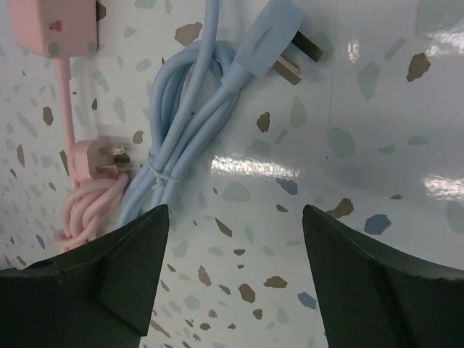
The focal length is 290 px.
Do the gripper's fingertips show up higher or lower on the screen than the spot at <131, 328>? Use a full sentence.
In the image, the gripper's fingertips appear higher than the spot at <131, 328>.

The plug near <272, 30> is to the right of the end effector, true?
Yes

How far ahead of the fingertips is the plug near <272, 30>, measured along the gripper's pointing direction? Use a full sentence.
Measured along the approach axis, the fingertips are short of the plug near <272, 30> by 5.3cm.

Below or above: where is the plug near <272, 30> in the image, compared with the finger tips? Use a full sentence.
The plug near <272, 30> appears above the finger tips in the image.

